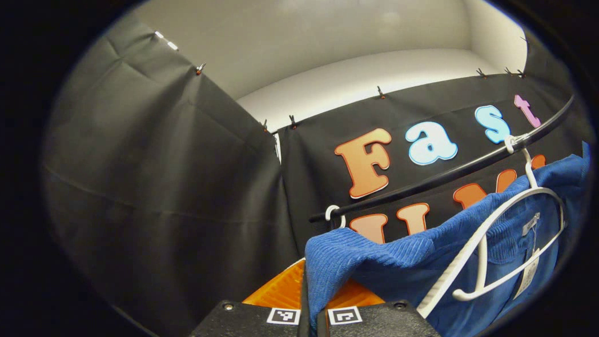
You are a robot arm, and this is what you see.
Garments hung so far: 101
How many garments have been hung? 101 garments
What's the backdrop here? Black fabric with colourful letters
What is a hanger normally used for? It is used for hanging up clothes.
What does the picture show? A robot gripper is at a blue garment near a white hanger and a black rail, with colourful letters on a black curtain behind.
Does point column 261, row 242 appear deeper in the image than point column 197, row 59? no
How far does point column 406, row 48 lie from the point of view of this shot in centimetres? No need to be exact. 135
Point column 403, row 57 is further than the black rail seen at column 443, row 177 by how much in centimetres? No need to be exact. 110
